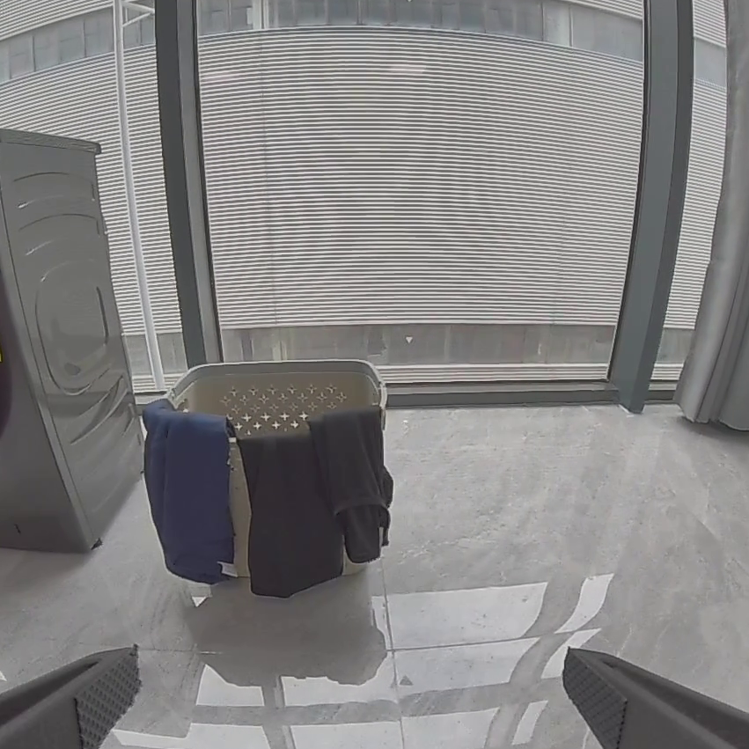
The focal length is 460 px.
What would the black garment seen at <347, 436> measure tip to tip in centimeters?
23.2
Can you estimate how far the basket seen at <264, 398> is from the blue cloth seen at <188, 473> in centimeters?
29.6
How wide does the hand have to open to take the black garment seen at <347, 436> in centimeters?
10.2
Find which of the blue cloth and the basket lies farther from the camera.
basket
